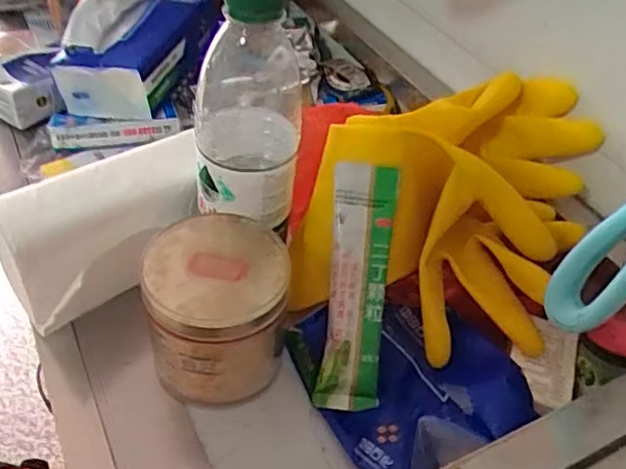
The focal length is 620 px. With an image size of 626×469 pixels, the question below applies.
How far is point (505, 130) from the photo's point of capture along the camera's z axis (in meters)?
0.44

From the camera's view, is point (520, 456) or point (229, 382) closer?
point (520, 456)

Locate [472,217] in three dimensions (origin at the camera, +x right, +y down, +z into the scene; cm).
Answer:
(10.8, -1.1, 42.3)

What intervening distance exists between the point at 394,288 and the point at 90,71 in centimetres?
31.2

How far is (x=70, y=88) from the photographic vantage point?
537 millimetres

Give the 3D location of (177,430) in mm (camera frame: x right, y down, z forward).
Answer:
(-84, 121, 385)

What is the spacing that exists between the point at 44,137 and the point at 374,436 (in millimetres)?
381

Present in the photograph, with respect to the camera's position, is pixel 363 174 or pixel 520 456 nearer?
pixel 520 456

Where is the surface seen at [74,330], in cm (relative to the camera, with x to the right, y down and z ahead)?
(-16.0, 6.4, 41.8)

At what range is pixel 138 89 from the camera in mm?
517

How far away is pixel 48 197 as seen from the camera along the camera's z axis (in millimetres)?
398

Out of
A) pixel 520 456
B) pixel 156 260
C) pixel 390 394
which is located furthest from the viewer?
pixel 390 394

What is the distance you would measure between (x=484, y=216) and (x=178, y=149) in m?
0.22

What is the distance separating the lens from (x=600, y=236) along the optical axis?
325mm

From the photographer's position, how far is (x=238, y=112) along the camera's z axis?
0.41 m

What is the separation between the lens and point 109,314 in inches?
16.82

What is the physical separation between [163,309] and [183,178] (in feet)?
0.37

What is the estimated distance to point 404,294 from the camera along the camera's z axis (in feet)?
1.37

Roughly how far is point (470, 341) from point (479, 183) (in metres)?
0.10

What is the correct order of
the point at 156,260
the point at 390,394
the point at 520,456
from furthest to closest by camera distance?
the point at 390,394, the point at 156,260, the point at 520,456

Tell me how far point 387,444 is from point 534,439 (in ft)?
0.29

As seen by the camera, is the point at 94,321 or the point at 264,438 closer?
the point at 264,438

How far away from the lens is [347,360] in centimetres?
38.5
